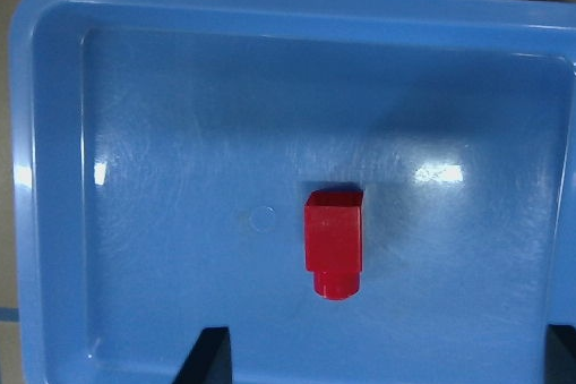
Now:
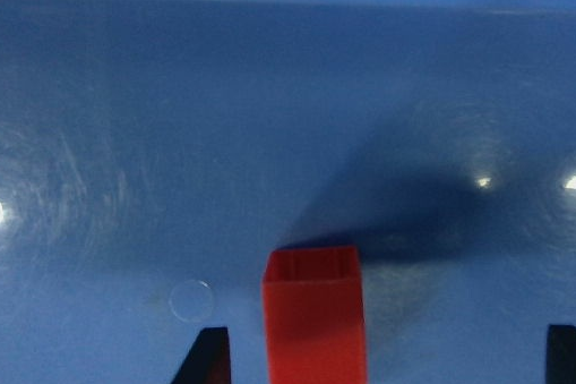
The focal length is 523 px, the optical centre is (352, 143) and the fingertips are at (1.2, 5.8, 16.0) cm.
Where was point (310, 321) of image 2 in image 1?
[331, 229]
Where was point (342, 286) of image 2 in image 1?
[351, 211]
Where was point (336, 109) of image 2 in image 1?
[356, 107]
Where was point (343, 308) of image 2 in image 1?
[351, 223]
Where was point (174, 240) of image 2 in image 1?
[254, 181]
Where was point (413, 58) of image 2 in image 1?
[407, 77]
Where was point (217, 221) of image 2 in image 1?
[280, 172]
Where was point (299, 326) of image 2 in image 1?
[324, 233]
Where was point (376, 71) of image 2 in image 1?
[382, 84]
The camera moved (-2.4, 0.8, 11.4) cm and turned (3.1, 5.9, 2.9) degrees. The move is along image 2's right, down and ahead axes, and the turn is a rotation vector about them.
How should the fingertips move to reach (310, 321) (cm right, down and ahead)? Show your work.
Same point in image 1: (331, 229)
Lens distortion: small
Corrected for the turn = (331, 229) rotated by (-3.1, -5.9, -2.9) degrees = (281, 262)
Disparity in y = 262 − 321 = -59 px
Pixels from centre = 262 − 143 = 119 px
Depth = (focal length × move down − pixels from centre × move ahead) / disparity = (523 × 0.8 − 119 × 11.4) / (-59) = (418.4 − 1356.6) / (-59) = -938.2 / (-59) = 15.9 cm
Right of the camera = (x − centre x) × depth / focal length = (310 − 352) × 15.9 / 523 = -1.3 cm
Down from the camera = (y − centre y) × depth / focal length = (321 − 143) × 15.9 / 523 = 5.4 cm
From the fingertips = (right, down, depth) − fingertips = (-1.3, 5.4, 15.9) − (1.2, 5.8, 16.0) = (-2.5, -0.4, -0.1) cm
Is that point where the fingertips would close? maybe
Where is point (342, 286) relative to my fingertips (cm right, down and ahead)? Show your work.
Same point in image 1: (351, 211)
Lens distortion: small
Corrected for the turn = (351, 211) rotated by (-3.1, -5.9, -2.9) degrees = (301, 242)
Disparity in y = 242 − 286 = -44 px
Pixels from centre = 242 − 143 = 99 px
Depth = (focal length × move down − pixels from centre × move ahead) / disparity = (523 × 0.8 − 99 × 11.4) / (-44) = (418.4 − 1128.6) / (-44) = -710.2 / (-44) = 16.1 cm
Right of the camera = (x − centre x) × depth / focal length = (342 − 352) × 16.1 / 523 = -0.3 cm
Down from the camera = (y − centre y) × depth / focal length = (286 − 143) × 16.1 / 523 = 4.4 cm
From the fingertips = (right, down, depth) − fingertips = (-0.3, 4.4, 16.1) − (1.2, 5.8, 16.0) = (-1.5, -1.4, 0.1) cm
Is that point where the fingertips would close? maybe
